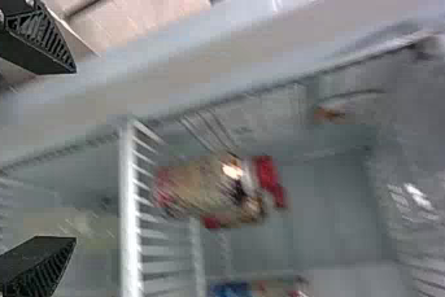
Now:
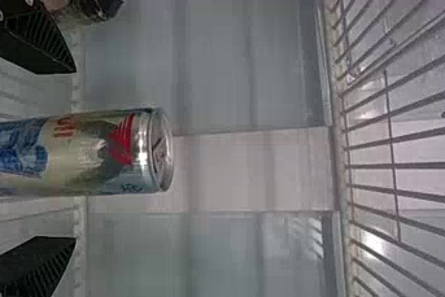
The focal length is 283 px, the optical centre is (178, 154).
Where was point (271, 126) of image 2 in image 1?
[358, 260]
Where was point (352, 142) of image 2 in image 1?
[418, 276]
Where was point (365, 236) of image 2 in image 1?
out of view
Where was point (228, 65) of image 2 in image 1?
[319, 220]
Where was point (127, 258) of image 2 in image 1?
out of view
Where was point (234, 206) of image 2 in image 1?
out of view
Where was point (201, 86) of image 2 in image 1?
[303, 234]
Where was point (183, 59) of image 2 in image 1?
[288, 217]
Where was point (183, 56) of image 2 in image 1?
[287, 215]
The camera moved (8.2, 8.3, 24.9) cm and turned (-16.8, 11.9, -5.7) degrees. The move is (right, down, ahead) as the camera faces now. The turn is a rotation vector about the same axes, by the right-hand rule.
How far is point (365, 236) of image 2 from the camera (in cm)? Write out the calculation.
Same point in image 1: out of view, so can't triangulate
Depth by eye ≈ 24.1 cm
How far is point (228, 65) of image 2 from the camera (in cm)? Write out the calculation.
Same point in image 1: (319, 220)
Lens distortion: small
With the camera's turn undone = (319, 220) rotated by (16.8, -11.9, 5.7) degrees = (246, 144)
Disparity in y = 144 − 65 = 79 px
Pixels from centre = 144 − 154 = -10 px
Depth = (focal length × move down − pixels from centre × move ahead) / disparity = (283 × 8.3 − (-10) × 24.9) / 79 = (2348.9 − (-249)) / 79 = 2597.9 / 79 = 32.9 cm
